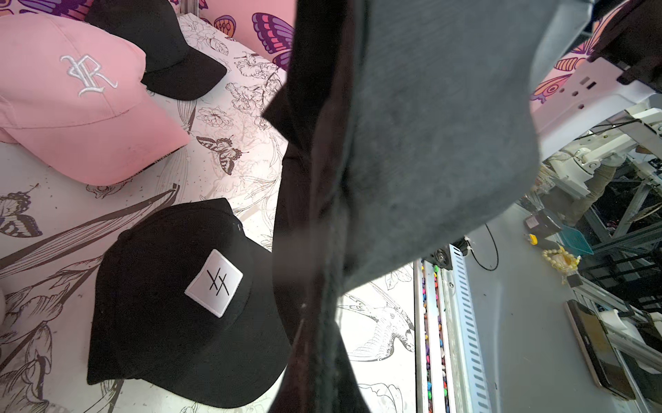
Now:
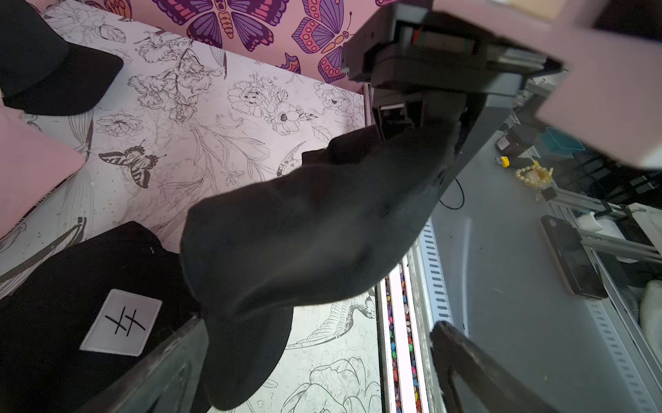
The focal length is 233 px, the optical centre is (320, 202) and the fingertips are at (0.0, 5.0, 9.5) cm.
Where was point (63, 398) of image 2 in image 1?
[162, 334]
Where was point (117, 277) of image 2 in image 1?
[216, 241]
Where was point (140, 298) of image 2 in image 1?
[230, 265]
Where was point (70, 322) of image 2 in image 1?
[181, 266]
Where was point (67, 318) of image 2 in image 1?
[179, 262]
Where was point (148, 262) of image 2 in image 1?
[236, 235]
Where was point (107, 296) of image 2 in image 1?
[210, 253]
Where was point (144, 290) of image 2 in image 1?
[232, 259]
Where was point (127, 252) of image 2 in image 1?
[223, 221]
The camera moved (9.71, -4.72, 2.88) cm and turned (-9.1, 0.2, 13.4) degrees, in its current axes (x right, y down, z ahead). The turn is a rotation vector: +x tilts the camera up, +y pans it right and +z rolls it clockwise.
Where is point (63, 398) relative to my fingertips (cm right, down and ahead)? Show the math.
Match in image 1: (162, 334)
Lens distortion: small
Without the rotation = (162, 334) rotated by (9.1, -0.2, -13.4) degrees = (202, 319)
Disparity in x = 202 - 63 = 139 px
Pixels from centre = 202 - 320 = -118 px
Depth = (focal length * move right - pixels from centre * move ahead) / disparity = (233 * 9.71 - (-118) * 2.88) / 139 = (2262.43 - (-339.84)) / 139 = 2602.27 / 139 = 18.7 cm
Right of the camera ≈ -20.7 cm
Down from the camera ≈ 15.0 cm
From the fingertips = (right, down, depth) - fingertips = (-20.7, 15.0, 18.7) - (0.0, 5.0, 9.5) = (-20.7, 10.0, 9.2) cm
Between the fingers? no
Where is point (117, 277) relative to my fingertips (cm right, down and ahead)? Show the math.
Match in image 1: (216, 241)
Lens distortion: small
Without the rotation = (216, 241) rotated by (9.1, -0.2, -13.4) degrees = (225, 227)
Disparity in x = 225 - 117 = 108 px
Pixels from centre = 225 - 320 = -95 px
Depth = (focal length * move right - pixels from centre * move ahead) / disparity = (233 * 9.71 - (-95) * 2.88) / 108 = (2262.43 - (-273.6)) / 108 = 2536.03 / 108 = 23.5 cm
Right of the camera ≈ -20.5 cm
Down from the camera ≈ 7.2 cm
From the fingertips = (right, down, depth) - fingertips = (-20.5, 7.2, 23.5) - (0.0, 5.0, 9.5) = (-20.5, 2.2, 14.0) cm
Between the fingers? no
